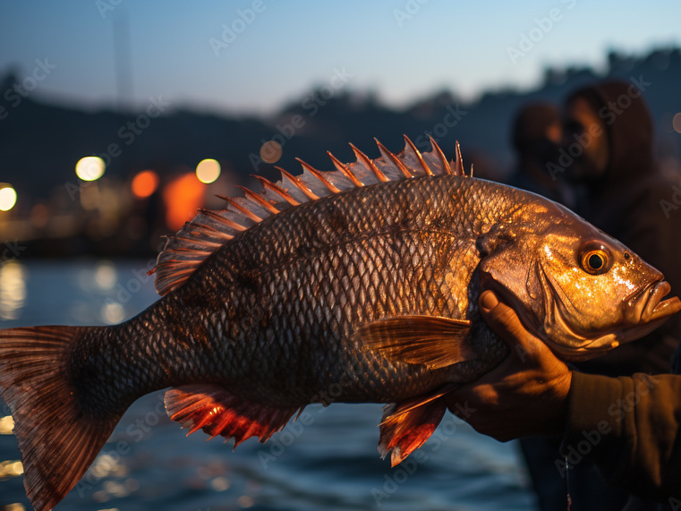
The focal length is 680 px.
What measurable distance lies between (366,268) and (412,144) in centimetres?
43

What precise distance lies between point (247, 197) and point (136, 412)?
687cm

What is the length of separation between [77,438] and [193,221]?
2.55ft

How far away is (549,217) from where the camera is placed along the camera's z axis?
1979 mm

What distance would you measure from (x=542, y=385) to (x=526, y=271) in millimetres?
310

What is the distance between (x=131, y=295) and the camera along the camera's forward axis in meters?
20.0

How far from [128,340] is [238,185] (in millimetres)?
600

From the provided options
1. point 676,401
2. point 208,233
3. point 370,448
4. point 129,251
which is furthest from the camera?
point 129,251

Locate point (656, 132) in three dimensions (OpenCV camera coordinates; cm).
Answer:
(255, -99, 546)

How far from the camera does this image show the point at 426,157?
86.0 inches

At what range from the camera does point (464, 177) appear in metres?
2.04

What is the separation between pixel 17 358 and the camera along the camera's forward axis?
2187 millimetres

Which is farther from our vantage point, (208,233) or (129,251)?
(129,251)

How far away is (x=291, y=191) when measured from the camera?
7.14 feet

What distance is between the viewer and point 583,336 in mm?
1847

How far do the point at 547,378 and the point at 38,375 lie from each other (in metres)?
1.57

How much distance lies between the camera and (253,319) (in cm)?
199

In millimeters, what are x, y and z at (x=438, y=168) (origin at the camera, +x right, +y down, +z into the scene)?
(310, -275, 2159)

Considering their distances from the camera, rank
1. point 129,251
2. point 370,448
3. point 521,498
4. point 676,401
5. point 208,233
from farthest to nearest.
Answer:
point 129,251 > point 370,448 > point 521,498 > point 208,233 > point 676,401

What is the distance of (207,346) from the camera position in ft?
6.70

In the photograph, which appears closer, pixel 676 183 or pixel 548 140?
pixel 676 183

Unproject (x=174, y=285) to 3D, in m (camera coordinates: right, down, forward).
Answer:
(-0.53, 0.10, 2.21)

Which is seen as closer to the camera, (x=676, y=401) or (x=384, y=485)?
(x=676, y=401)
